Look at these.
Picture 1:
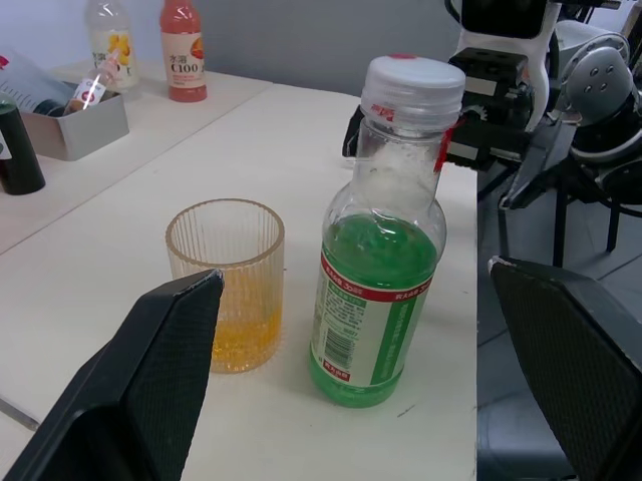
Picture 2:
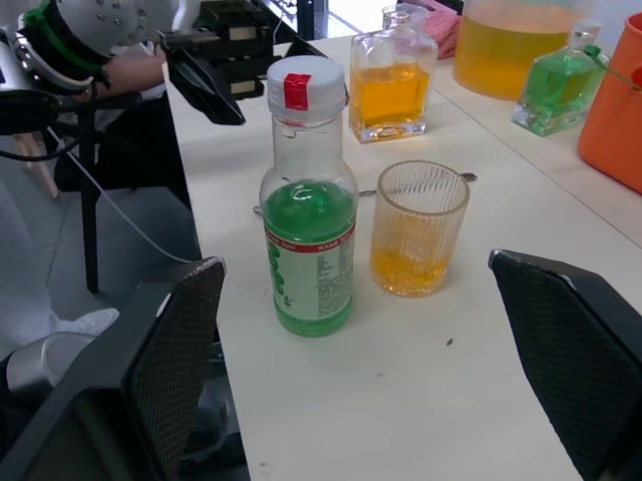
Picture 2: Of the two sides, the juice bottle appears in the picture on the right.
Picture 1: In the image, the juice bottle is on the left.
